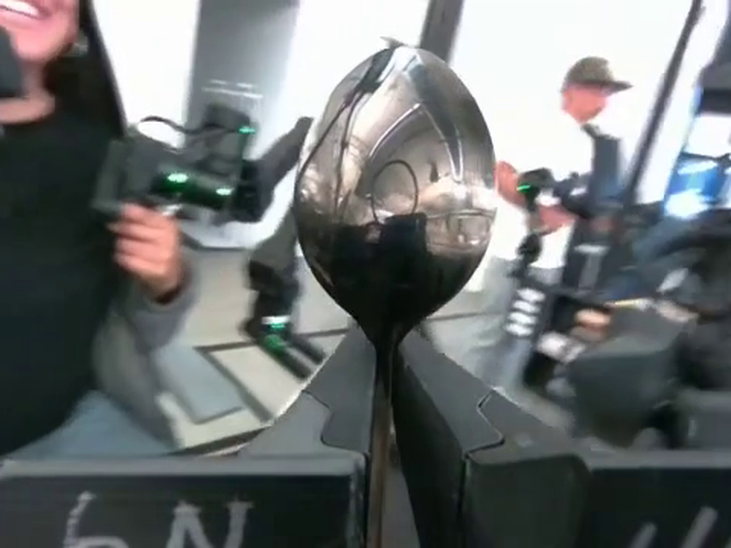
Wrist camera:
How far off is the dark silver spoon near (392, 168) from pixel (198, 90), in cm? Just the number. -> 419.6
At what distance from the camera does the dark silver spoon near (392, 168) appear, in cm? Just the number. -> 8.9
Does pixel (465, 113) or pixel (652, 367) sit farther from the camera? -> pixel (652, 367)
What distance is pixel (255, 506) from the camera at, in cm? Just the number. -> 3.4
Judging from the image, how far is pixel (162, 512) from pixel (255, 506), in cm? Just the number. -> 0.6
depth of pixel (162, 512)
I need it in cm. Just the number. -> 3.3
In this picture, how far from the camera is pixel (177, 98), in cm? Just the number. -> 344.2
